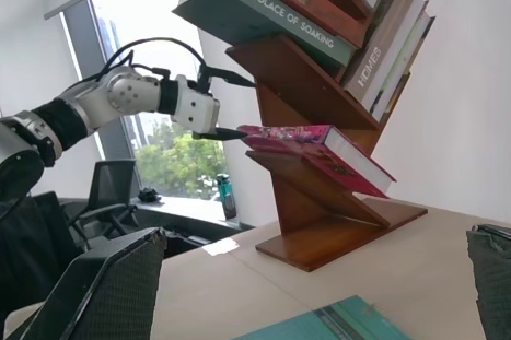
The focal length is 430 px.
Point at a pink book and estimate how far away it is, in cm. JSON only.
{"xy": [324, 147], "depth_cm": 55.6}
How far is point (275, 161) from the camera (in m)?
0.702
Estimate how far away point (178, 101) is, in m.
0.584
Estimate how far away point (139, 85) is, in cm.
54.6
